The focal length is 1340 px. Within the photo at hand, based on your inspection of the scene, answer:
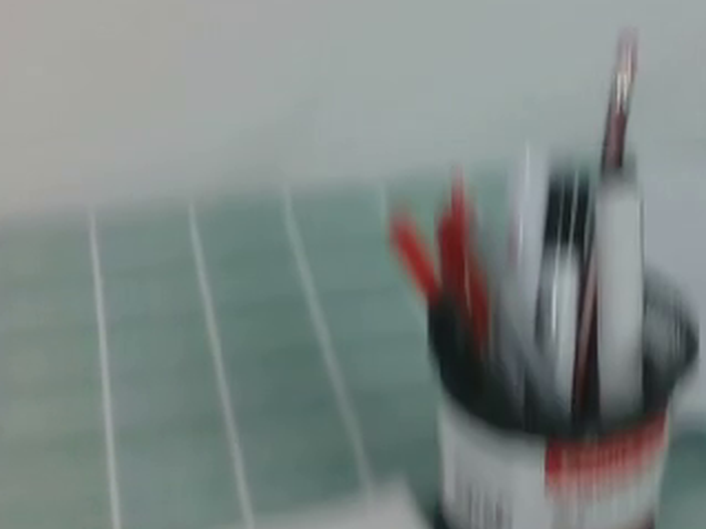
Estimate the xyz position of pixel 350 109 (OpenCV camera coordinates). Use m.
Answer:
(-0.001, -0.080, 0.694)

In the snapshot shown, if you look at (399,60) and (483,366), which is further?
(399,60)

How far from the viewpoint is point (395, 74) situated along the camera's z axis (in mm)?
687

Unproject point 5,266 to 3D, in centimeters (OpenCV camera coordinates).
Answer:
(-16.4, 0.1, 65.5)

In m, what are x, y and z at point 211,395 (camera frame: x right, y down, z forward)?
(-0.059, 0.055, 0.569)

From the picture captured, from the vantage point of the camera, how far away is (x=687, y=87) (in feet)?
2.359

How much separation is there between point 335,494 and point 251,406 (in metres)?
0.067

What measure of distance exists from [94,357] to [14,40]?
15.7 centimetres

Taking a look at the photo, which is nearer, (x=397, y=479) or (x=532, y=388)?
(x=532, y=388)

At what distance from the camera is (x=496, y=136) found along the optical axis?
720 millimetres

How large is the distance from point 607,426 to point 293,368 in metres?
0.200

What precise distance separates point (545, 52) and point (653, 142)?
8.8 cm

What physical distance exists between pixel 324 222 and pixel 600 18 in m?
0.177

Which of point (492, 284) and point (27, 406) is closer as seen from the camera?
point (492, 284)

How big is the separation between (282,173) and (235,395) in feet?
0.567

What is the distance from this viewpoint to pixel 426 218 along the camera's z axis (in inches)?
26.81

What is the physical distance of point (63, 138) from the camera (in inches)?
26.50

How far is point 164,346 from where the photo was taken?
0.598m

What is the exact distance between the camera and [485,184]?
2.338 ft

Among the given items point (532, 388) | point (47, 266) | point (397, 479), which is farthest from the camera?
point (47, 266)

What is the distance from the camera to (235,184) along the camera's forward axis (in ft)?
2.308

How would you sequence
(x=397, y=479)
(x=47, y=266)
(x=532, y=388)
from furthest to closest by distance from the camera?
1. (x=47, y=266)
2. (x=397, y=479)
3. (x=532, y=388)

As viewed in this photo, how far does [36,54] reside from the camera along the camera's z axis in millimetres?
647
